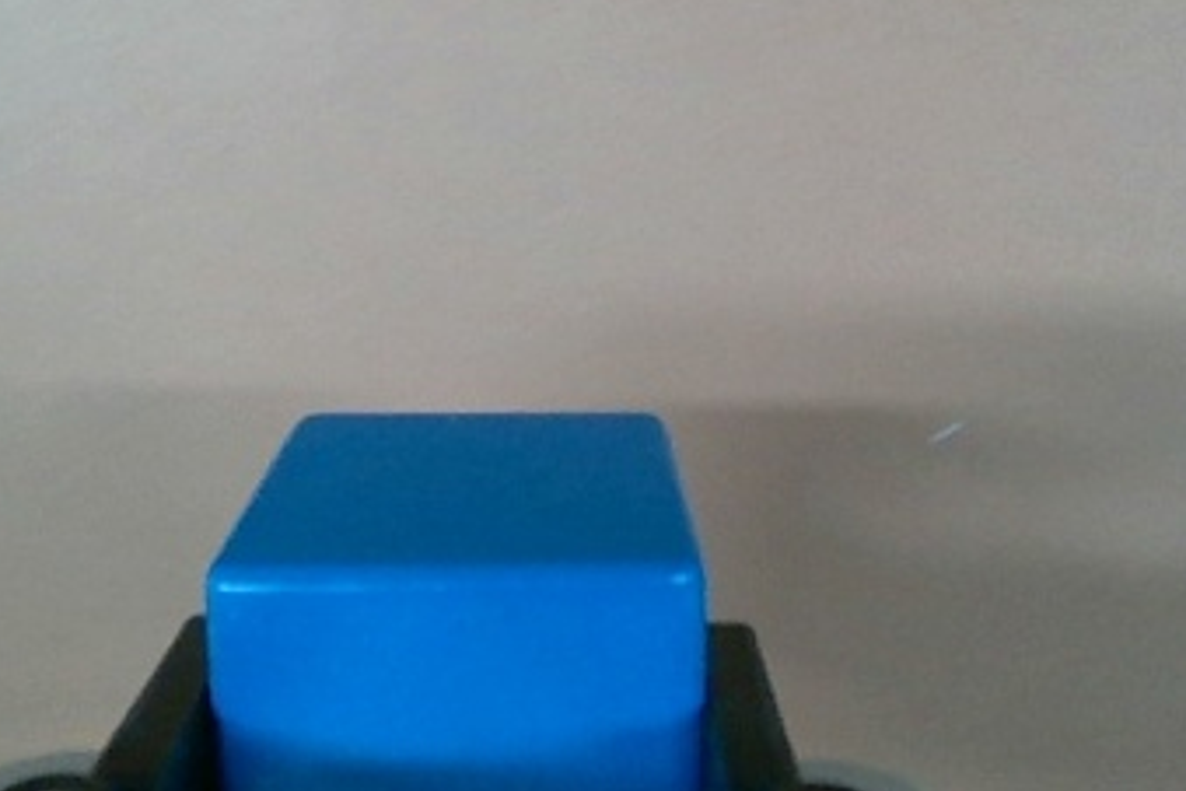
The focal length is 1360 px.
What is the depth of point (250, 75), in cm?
28.9
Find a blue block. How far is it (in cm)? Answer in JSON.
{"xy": [456, 600], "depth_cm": 12.9}
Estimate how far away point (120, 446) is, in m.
0.295
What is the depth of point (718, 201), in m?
0.281
